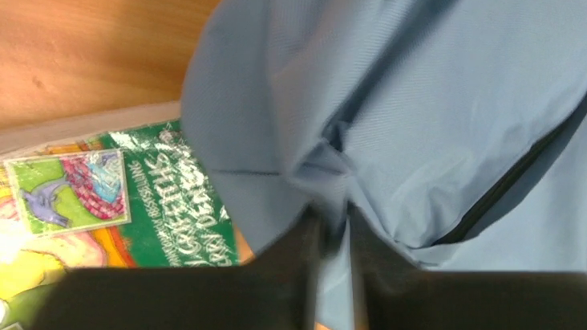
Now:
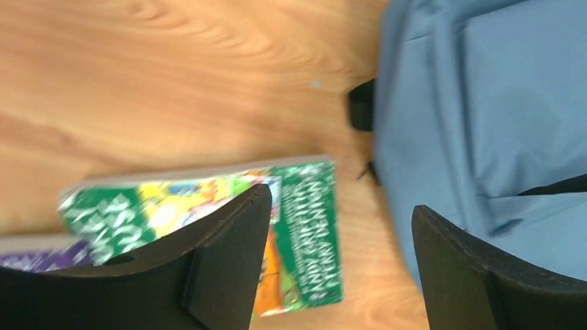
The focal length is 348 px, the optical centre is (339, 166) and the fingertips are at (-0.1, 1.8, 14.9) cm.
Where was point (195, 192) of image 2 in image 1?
out of view
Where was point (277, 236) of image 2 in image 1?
[132, 241]
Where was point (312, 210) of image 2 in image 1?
[187, 191]
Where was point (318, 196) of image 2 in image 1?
[193, 171]
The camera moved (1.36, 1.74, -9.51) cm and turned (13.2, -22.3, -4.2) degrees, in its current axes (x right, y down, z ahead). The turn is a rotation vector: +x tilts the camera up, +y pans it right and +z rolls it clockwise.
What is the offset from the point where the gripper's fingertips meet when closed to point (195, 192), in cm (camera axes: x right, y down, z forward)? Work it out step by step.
Match in image 1: out of view, so can't triangulate
Estimated depth ≈ 25.9 cm
Right of the camera = (x − centre x) × depth / focal length = (195 − 339) × 25.9 / 348 = -10.7 cm
Down from the camera = (y − centre y) × depth / focal length = (192 − 166) × 25.9 / 348 = 1.9 cm
Offset = (right, down, depth) − fingertips = (-10.7, 1.9, 25.9) − (-0.1, 1.8, 14.9) = (-10.6, 0.1, 11.0) cm
Between the fingers? no
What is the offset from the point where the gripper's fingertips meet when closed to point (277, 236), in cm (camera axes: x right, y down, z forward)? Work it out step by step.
Match in image 1: (132, 241)
Lens distortion: small
With the camera's turn undone = (132, 241) rotated by (-13.2, 22.3, 4.2) degrees = (273, 304)
Disparity in y = 304 − 236 = 68 px
Pixels from centre = 304 − 166 = 138 px
Depth = (focal length × move down − pixels from centre × move ahead) / disparity = (348 × 1.74 − 138 × (-9.51)) / 68 = (605.52 − (-1312.38)) / 68 = 1917.9 / 68 = 28.2 cm
Right of the camera = (x − centre x) × depth / focal length = (277 − 339) × 28.2 / 348 = -5.0 cm
Down from the camera = (y − centre y) × depth / focal length = (236 − 166) × 28.2 / 348 = 5.7 cm
Offset = (right, down, depth) − fingertips = (-5.0, 5.7, 28.2) − (-0.1, 1.8, 14.9) = (-4.9, 3.9, 13.3) cm
Between the fingers? no
